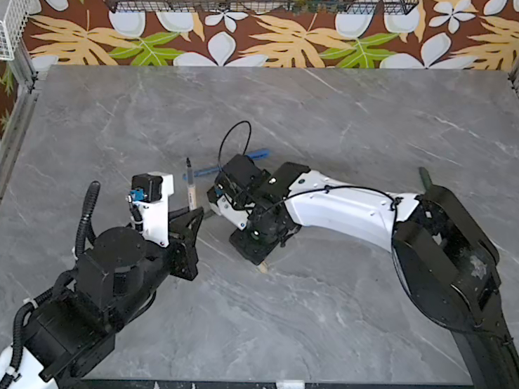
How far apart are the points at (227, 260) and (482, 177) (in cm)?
55.4
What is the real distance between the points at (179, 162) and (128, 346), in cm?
36.9
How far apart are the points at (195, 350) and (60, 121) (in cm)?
59.1
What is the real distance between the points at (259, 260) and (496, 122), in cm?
66.1
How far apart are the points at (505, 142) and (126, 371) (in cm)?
87.5
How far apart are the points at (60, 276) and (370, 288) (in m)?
0.55
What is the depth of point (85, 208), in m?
0.54
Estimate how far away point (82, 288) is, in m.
0.56
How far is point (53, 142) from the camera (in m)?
1.12
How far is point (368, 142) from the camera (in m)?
1.11
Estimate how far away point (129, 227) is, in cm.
58.0
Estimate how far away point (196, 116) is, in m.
1.16
